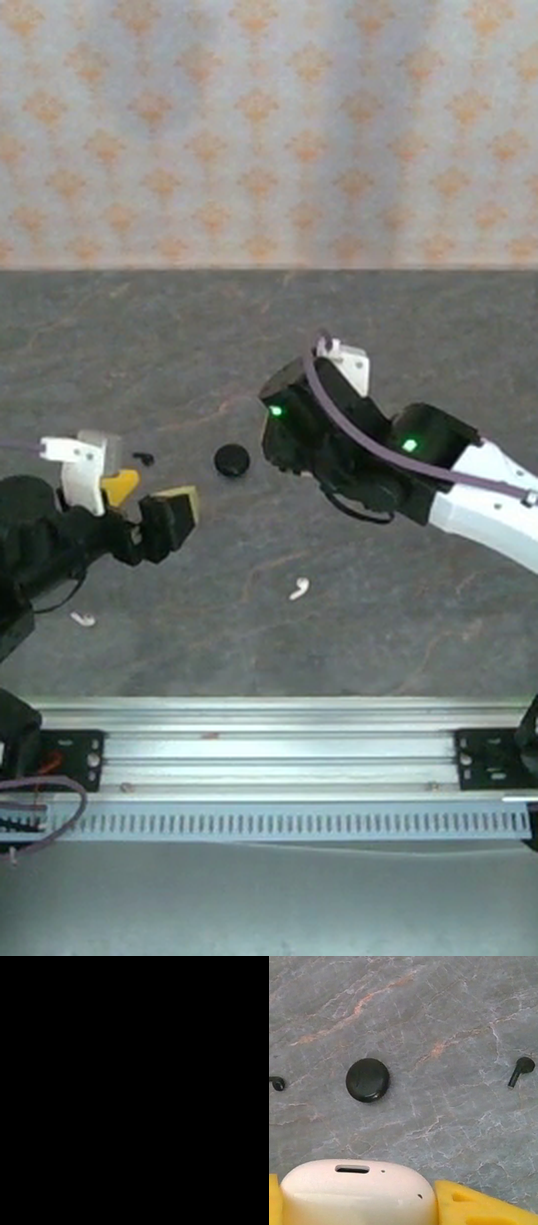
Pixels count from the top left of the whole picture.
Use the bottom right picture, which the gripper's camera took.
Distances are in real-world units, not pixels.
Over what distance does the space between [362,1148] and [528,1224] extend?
288mm

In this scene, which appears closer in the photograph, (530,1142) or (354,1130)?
(530,1142)

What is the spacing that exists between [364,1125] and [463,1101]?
0.351 feet

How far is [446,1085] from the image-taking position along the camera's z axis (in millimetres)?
342

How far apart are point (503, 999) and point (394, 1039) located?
122 mm

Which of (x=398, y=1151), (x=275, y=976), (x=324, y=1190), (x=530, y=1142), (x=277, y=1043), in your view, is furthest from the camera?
(x=275, y=976)

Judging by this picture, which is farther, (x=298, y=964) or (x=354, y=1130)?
(x=298, y=964)

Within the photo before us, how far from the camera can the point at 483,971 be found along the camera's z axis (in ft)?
1.19

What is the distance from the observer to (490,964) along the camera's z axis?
0.36 metres

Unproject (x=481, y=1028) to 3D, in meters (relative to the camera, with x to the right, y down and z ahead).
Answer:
(0.081, -0.065, 0.347)

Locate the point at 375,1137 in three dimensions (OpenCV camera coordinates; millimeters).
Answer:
(-31, 51, 348)

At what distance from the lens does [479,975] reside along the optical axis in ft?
1.19

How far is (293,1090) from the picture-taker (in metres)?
0.38

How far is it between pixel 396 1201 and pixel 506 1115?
26.2cm

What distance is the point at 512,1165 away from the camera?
1.023 feet

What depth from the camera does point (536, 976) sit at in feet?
1.14

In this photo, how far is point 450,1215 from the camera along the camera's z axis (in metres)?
0.07

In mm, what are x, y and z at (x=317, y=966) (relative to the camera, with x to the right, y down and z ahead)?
(-117, -169, 420)

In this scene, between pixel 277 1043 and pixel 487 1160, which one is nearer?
pixel 487 1160

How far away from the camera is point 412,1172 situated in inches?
3.48

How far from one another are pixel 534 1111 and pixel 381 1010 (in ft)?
0.65

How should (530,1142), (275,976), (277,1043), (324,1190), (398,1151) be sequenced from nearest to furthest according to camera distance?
(324,1190) < (530,1142) < (398,1151) < (277,1043) < (275,976)

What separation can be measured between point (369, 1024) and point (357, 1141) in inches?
5.43
